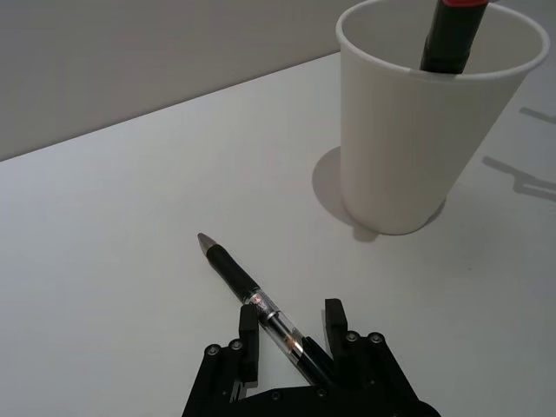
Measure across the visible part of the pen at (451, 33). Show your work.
Actual size ~ 1.4 cm
Opposite edges: (431, 28), (473, 40)
Size in the image = sqrt((473 - 431)**2 + (40 - 28)**2) = 44 px
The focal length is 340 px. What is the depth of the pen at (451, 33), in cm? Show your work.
Distance from the camera = focal length * actual size / size in the image = 340 * 1.4 / 44 = 10.8 cm
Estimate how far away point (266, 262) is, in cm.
20.2
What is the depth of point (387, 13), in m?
0.177
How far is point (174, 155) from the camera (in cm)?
27.0
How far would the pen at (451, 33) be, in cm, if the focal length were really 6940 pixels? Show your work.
Distance from the camera = focal length * actual size / size in the image = 6940 * 1.4 / 44 = 220.8 cm
